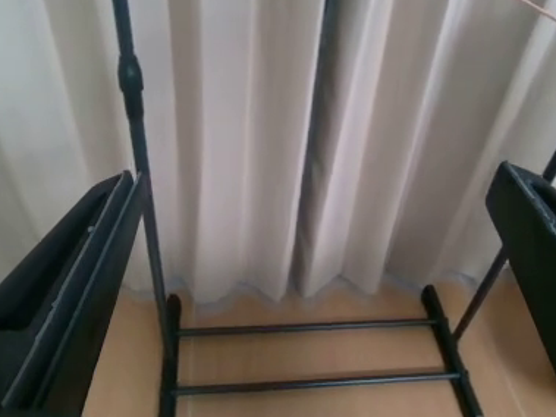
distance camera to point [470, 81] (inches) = 39.8
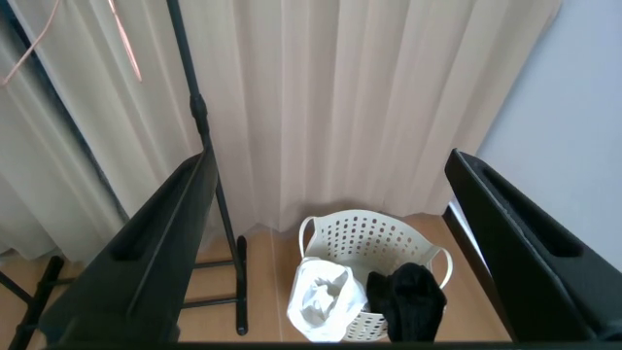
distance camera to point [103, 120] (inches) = 35.7
